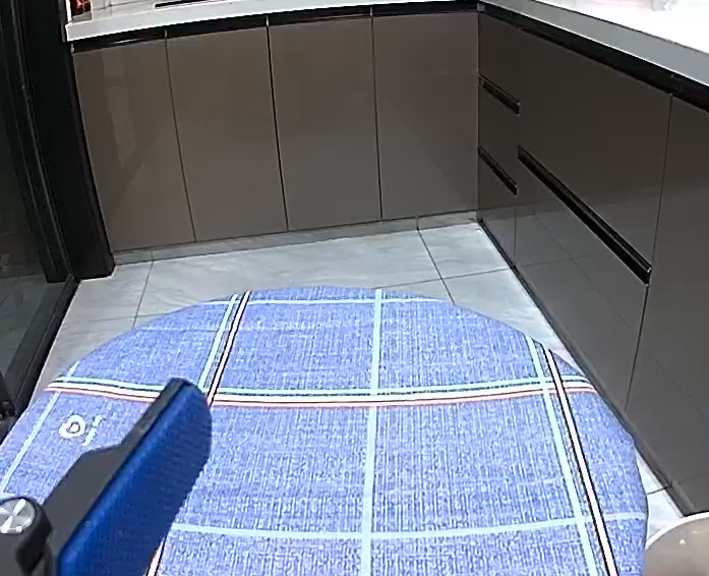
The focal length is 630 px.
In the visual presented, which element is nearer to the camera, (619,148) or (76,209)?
(619,148)

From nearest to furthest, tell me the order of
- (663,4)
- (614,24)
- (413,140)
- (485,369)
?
1. (485,369)
2. (614,24)
3. (663,4)
4. (413,140)

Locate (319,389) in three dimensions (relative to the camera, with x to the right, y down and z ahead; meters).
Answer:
(-0.033, 0.094, 0.577)

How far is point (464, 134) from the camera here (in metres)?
1.890

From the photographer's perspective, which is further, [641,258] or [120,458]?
[641,258]

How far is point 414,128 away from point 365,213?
316mm

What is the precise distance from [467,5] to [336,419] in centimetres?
151.2

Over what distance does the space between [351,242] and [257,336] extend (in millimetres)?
1367

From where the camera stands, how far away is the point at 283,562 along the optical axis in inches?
16.32

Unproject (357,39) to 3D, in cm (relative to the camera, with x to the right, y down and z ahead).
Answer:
(-0.6, -71.0, 170.6)

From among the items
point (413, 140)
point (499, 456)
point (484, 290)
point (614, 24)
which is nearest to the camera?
point (499, 456)

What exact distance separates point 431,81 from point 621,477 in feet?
5.114

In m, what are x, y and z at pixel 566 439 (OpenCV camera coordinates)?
(0.167, 0.127, 0.480)

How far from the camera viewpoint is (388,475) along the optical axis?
47.7cm

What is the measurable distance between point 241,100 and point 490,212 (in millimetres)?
835

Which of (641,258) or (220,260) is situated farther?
(220,260)

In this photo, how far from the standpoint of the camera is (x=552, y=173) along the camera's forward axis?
1.349 metres

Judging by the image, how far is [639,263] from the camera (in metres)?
1.010

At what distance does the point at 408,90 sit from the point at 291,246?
0.617m

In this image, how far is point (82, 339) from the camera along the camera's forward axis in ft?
5.445

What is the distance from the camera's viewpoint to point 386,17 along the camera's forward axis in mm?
1682

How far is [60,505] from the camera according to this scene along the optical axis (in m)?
0.073

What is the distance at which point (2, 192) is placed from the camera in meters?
1.477
